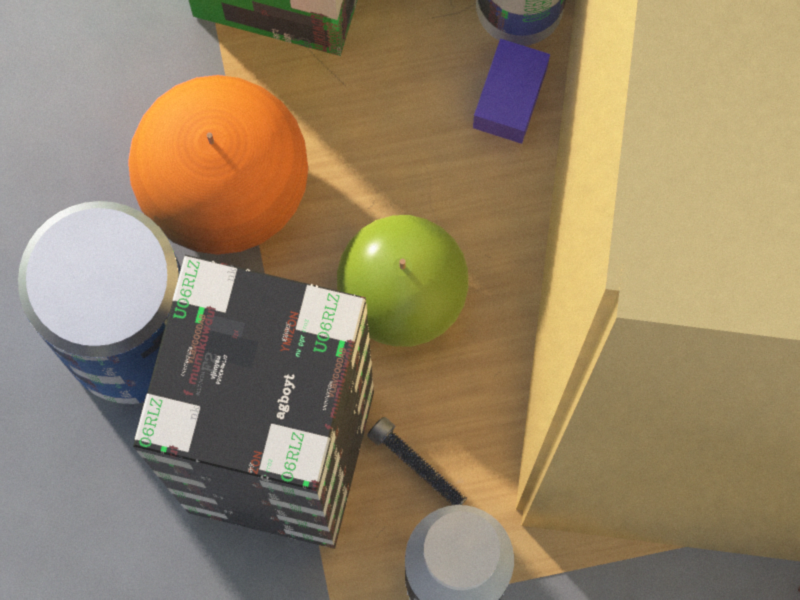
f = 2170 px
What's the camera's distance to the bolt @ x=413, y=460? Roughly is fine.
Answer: 39 inches
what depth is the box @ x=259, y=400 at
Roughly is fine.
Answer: 31 inches
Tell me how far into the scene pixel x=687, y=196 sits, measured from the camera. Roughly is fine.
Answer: 22 inches
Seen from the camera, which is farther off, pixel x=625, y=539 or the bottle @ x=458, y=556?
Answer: pixel x=625, y=539
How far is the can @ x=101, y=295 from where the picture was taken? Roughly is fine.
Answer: 35 inches
